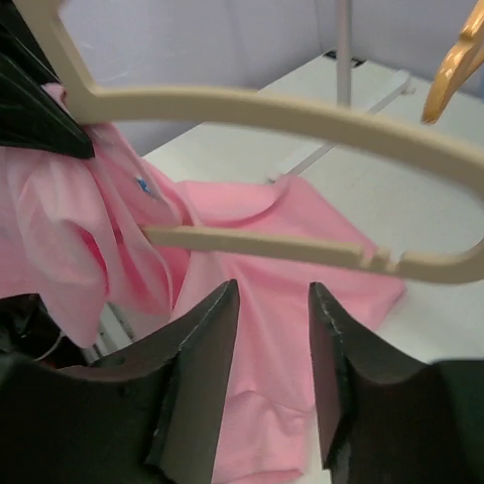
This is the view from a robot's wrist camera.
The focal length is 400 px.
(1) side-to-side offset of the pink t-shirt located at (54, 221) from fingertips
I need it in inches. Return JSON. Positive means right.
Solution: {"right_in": -5.4}
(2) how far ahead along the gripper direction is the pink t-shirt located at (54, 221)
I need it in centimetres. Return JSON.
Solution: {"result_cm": 8.1}
